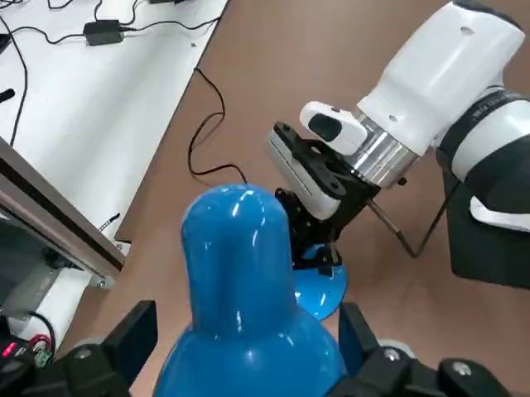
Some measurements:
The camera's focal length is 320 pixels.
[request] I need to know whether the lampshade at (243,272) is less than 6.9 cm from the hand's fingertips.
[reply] yes
